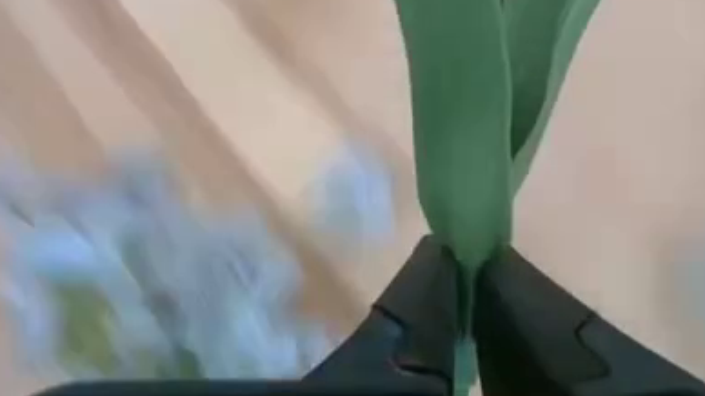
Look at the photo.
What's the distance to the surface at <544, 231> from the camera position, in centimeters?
22.8 centimeters.
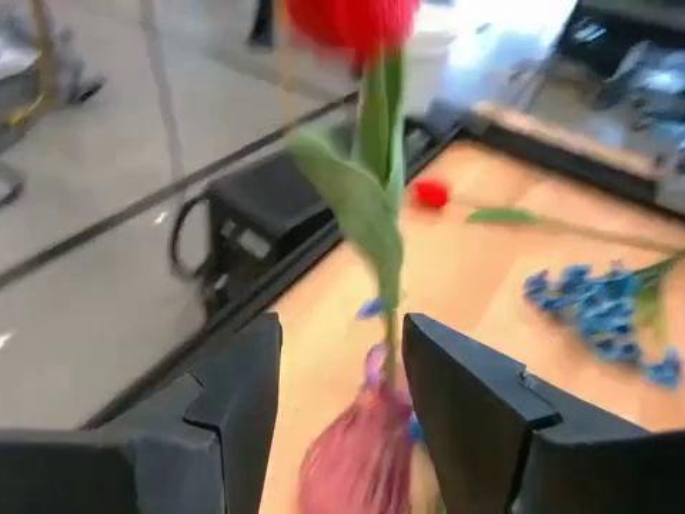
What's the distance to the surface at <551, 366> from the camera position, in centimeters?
42.3 centimeters.
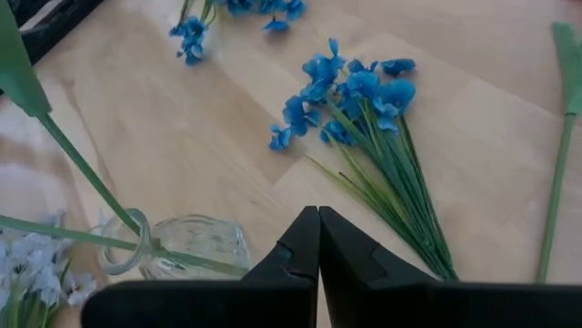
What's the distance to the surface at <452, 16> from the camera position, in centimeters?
27.8 centimeters.
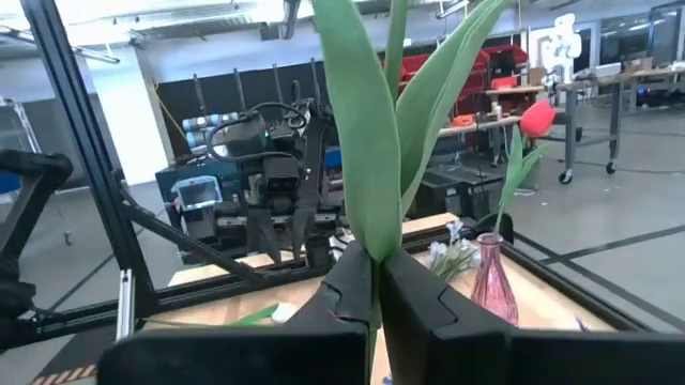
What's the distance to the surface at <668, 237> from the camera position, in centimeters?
234.2 centimeters.
